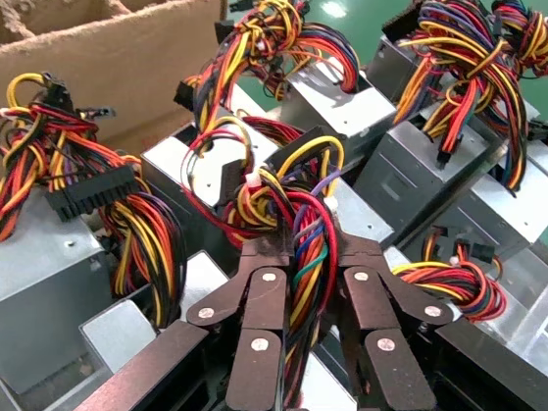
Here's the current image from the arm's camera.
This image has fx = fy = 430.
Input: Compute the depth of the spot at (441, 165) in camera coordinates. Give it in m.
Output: The camera is 0.334 m from the spot at (441, 165).
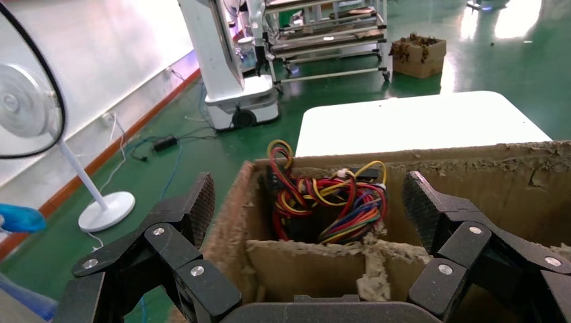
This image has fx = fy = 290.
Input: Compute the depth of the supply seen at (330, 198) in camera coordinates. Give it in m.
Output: The camera is 0.241 m from the supply seen at (330, 198).
